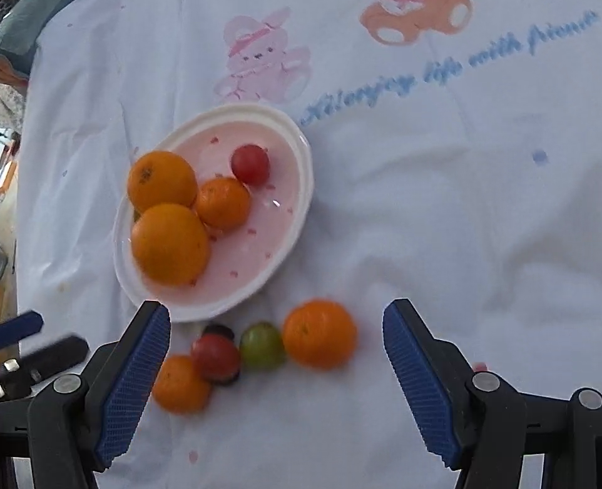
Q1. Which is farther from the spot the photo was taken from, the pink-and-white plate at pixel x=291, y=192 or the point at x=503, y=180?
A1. the pink-and-white plate at pixel x=291, y=192

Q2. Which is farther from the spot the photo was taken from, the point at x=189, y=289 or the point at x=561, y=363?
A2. the point at x=189, y=289

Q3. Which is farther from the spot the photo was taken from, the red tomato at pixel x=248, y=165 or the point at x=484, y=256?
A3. the red tomato at pixel x=248, y=165

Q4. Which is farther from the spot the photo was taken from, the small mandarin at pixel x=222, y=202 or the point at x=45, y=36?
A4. the point at x=45, y=36

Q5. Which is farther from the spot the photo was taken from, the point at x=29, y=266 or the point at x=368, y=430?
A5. the point at x=29, y=266

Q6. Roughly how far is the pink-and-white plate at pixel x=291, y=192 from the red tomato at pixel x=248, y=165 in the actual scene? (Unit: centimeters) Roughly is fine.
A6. 4 centimetres

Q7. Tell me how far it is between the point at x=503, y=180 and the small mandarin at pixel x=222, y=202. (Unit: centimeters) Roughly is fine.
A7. 20 centimetres

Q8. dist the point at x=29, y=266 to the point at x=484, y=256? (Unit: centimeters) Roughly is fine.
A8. 48 centimetres

